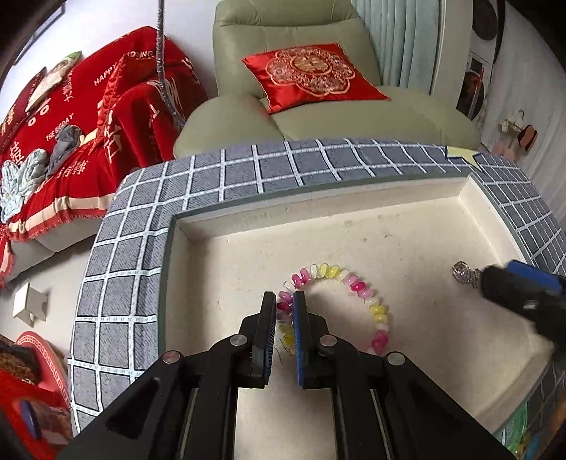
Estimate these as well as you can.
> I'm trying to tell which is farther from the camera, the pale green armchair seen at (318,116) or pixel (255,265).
the pale green armchair seen at (318,116)
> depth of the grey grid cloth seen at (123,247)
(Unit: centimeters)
16.9 centimetres
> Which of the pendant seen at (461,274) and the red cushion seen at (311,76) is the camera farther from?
the red cushion
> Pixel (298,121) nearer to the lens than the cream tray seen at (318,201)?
no
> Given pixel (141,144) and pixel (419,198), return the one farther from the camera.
pixel (141,144)
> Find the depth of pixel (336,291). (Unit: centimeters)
13.7 centimetres
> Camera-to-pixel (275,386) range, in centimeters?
10.5 centimetres
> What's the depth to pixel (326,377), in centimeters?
6.5 centimetres
